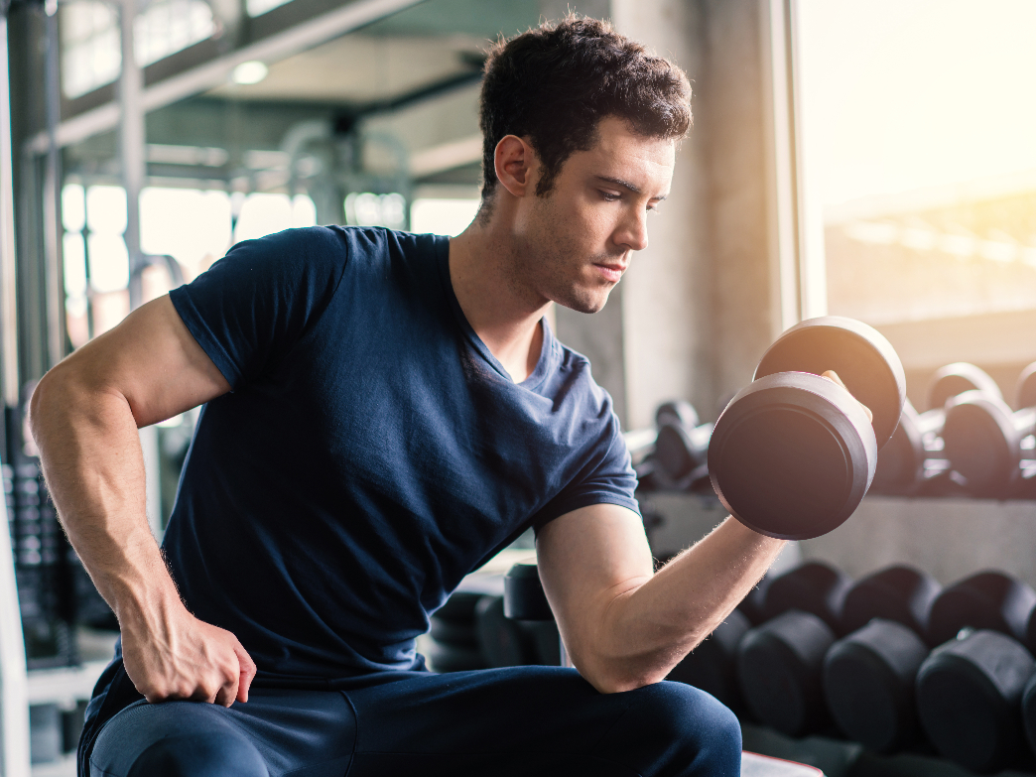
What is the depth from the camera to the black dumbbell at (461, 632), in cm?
289.1
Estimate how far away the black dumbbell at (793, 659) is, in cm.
254.1
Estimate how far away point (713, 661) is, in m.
2.69
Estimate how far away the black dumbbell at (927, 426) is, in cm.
238.1
